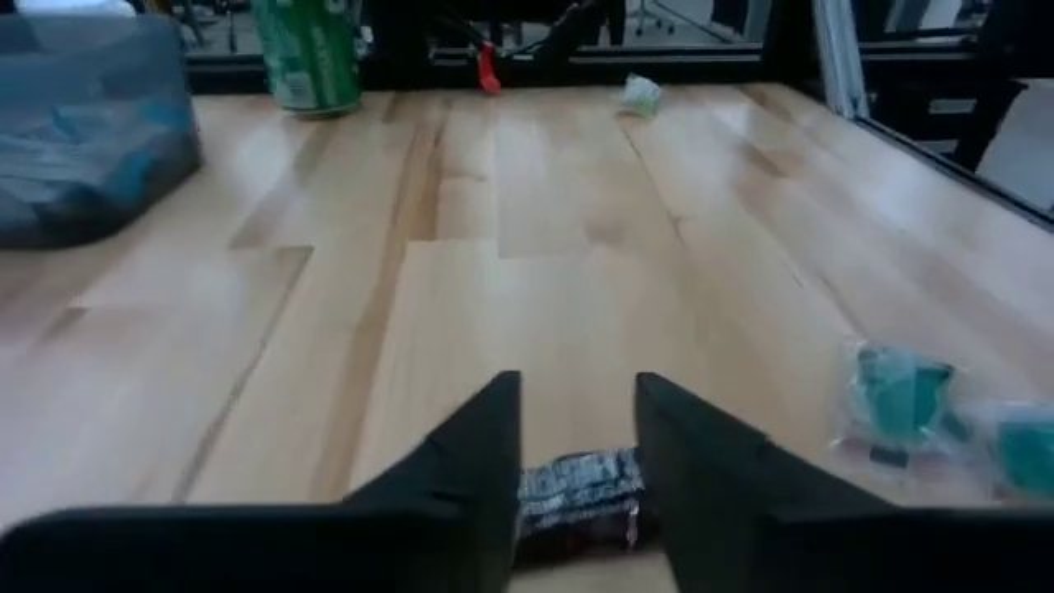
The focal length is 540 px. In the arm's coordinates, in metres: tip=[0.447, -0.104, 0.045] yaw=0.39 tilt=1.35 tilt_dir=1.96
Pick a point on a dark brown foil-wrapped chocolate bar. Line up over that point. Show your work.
Dark brown foil-wrapped chocolate bar: at (587, 511)
Going straight down, the gripper lands at: (570, 516)
Error right in the image ≈ 0.004 m
Error up in the image ≈ 0.002 m
Image right, in the arm's axes = (cos(yaw), sin(yaw)) = (cos(0.39), sin(0.39)) = (0.925, 0.380)
Image up, in the arm's axes = (-sin(yaw), cos(yaw)) = (-0.380, 0.925)
Move = error right × image right + error up × image up = 0.004 × (0.925, 0.380) + 0.002 × (-0.380, 0.925) = (0.003, 0.003) m
Target = tip + move = (0.447, -0.104) + (0.003, 0.003) = (0.450, -0.101) m
Distance to move = √(0.003² + 0.003²) = 0.004 m
Lined up before moving (within 0.02 m)? 0.004 < 0.02, so yes
